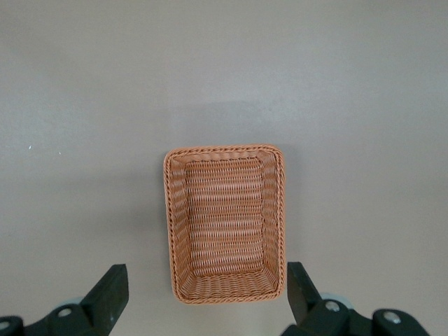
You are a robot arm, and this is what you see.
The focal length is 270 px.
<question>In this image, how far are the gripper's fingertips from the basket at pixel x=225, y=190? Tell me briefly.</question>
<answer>Distance from the fingertips to the basket: 446 millimetres.</answer>
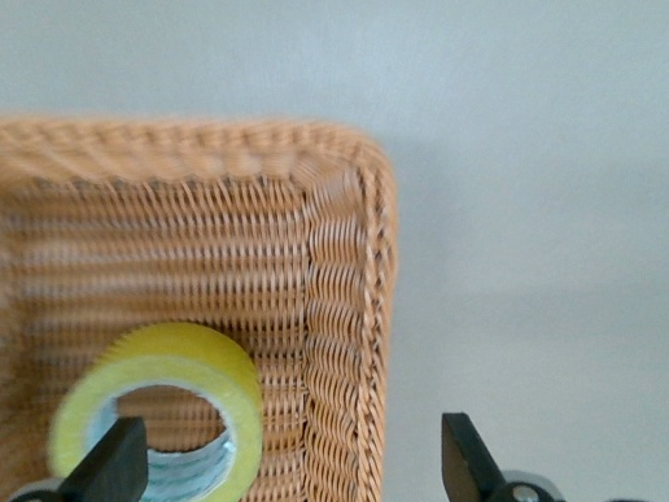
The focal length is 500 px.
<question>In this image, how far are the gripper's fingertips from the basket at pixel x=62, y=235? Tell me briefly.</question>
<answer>Distance from the fingertips to the basket: 193 millimetres.</answer>
